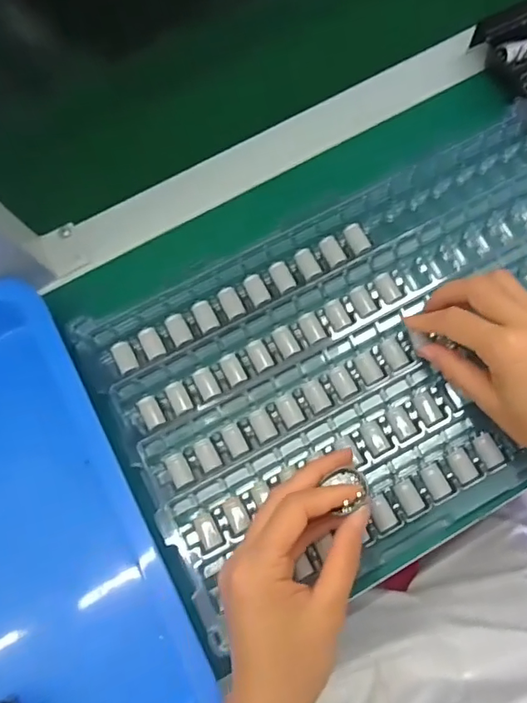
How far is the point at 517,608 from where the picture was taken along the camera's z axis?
43.4 cm

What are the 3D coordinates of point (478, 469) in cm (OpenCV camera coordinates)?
(13.7, 7.6, 30.6)

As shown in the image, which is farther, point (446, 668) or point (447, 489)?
point (446, 668)

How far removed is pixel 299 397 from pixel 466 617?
283mm

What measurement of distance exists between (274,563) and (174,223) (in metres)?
0.28

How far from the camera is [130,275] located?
40.1cm

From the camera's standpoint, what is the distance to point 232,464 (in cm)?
33.5

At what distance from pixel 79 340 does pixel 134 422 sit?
0.07 m

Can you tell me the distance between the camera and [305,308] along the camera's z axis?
365mm

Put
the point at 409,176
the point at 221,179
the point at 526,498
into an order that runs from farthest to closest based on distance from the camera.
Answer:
1. the point at 526,498
2. the point at 221,179
3. the point at 409,176

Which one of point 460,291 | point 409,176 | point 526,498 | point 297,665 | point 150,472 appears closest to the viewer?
point 297,665

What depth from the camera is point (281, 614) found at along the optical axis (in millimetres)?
241

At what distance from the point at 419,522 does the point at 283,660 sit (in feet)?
0.38

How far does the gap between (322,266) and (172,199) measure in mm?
132

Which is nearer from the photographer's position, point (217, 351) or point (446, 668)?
point (217, 351)

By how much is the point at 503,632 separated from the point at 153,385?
1.236 feet

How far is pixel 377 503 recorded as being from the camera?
1.020 feet

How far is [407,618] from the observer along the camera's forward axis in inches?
17.22

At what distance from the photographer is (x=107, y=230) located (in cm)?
42.6

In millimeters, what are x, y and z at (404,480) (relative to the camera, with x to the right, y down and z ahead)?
(90, 83, 311)

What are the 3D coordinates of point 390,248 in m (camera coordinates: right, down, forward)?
(0.092, -0.072, 0.362)

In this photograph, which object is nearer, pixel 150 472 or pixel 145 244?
pixel 150 472

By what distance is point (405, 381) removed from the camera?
333 mm
